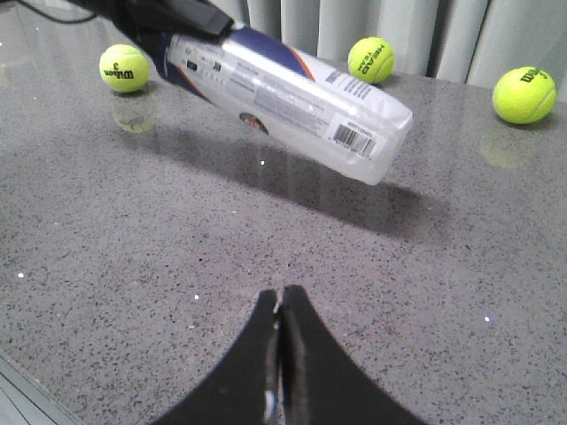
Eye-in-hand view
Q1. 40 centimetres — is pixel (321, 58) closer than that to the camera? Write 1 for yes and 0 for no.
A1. 0

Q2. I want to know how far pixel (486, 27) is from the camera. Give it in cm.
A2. Around 60 centimetres

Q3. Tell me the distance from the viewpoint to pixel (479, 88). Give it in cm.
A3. Around 63 centimetres

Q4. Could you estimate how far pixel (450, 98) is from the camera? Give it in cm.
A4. Around 61 centimetres

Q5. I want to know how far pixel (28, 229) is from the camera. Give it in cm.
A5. Around 41 centimetres

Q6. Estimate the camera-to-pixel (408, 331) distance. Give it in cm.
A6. Around 31 centimetres

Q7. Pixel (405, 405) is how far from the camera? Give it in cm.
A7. Around 26 centimetres

